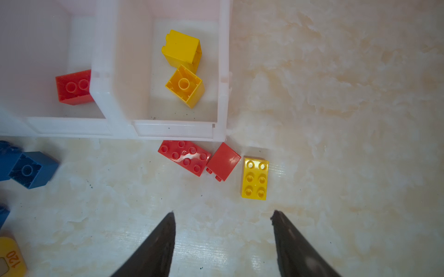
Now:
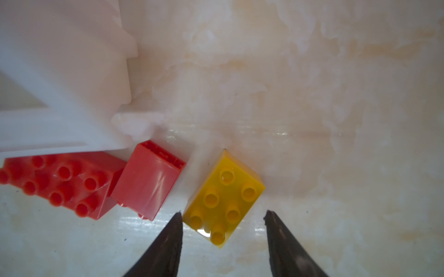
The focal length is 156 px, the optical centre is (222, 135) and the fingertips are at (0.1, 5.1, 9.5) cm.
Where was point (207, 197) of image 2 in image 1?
[248, 173]
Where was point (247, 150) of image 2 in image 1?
[270, 152]
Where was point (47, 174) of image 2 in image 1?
[183, 150]
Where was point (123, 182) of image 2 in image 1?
[213, 160]
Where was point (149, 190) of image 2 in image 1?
[225, 165]
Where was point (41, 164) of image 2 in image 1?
[182, 145]
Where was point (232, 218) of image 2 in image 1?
[260, 186]
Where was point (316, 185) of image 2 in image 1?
[305, 175]
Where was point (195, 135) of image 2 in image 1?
[246, 142]
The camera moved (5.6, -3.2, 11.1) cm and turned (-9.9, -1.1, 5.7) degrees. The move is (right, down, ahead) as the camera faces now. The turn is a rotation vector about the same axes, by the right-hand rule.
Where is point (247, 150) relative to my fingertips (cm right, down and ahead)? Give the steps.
Match in image 1: (270, 152)
Lens distortion: small
Without the rotation = (270, 152) rotated by (9.9, 1.1, -5.7) degrees = (273, 120)
Parallax in y = 120 - 150 = -30 px
Pixels from centre = 120 - 135 = -15 px
Depth = (focal length × move down - pixels from centre × move ahead) / parallax = (156 × (-3.2) - (-15) × 11.1) / (-30) = (-499.2 - (-166.5)) / (-30) = -332.7 / (-30) = 11.1 cm
Right of the camera = (x - centre x) × depth / focal length = (247 - 222) × 11.1 / 156 = 1.8 cm
Down from the camera = (y - centre y) × depth / focal length = (150 - 135) × 11.1 / 156 = 1.1 cm
Offset = (right, down, depth) - fingertips = (1.8, 1.1, 11.1) - (0.1, 5.1, 9.5) = (1.7, -4.0, 1.6) cm
Between the fingers? no
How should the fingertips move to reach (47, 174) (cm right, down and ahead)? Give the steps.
Match in image 1: (183, 150)
Lens distortion: small
Without the rotation = (183, 150) rotated by (9.9, 1.1, -5.7) degrees = (187, 127)
Parallax in x = 187 - 47 = 140 px
Pixels from centre = 187 - 222 = -35 px
Depth = (focal length × move right - pixels from centre × move ahead) / parallax = (156 × 5.6 - (-35) × 11.1) / 140 = (873.6 - (-388.5)) / 140 = 1262.1 / 140 = 9.0 cm
Right of the camera ≈ -10.2 cm
Down from the camera ≈ 2.1 cm
Offset = (right, down, depth) - fingertips = (-10.2, 2.1, 9.0) - (0.1, 5.1, 9.5) = (-10.3, -3.0, -0.5) cm
Between the fingers? no
